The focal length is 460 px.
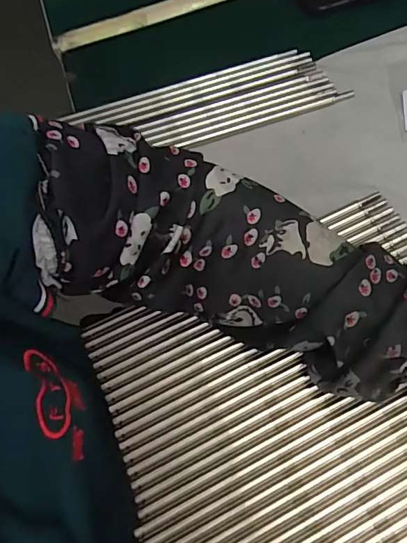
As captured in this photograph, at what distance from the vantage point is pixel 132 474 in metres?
0.298

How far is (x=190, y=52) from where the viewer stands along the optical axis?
47.2 cm

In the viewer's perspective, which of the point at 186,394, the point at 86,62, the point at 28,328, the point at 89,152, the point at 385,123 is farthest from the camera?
the point at 86,62

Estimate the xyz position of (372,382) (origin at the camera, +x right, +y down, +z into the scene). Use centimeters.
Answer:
(8.7, 5.6, 22.9)

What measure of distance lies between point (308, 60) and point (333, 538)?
0.377m

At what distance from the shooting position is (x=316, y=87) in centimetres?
39.5

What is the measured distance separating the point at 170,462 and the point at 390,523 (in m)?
0.131

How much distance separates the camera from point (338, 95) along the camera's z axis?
389 millimetres

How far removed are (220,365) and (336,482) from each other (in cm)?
10.0

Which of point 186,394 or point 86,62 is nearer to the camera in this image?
point 186,394

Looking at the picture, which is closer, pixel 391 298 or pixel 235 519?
pixel 391 298

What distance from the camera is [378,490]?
0.858 ft

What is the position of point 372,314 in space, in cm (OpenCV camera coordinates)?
(8.5, 2.1, 22.1)

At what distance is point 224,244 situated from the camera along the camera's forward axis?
24.0cm

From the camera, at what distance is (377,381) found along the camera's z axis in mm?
226

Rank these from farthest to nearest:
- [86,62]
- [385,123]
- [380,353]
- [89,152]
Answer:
[86,62] > [385,123] > [89,152] > [380,353]

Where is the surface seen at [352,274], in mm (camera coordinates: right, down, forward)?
(77, 1, 227)

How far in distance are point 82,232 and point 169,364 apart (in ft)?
0.424

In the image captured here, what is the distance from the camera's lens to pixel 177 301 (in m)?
0.282

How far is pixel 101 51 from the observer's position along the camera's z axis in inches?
19.03

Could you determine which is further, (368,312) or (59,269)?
(59,269)

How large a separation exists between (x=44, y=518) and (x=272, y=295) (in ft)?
0.490
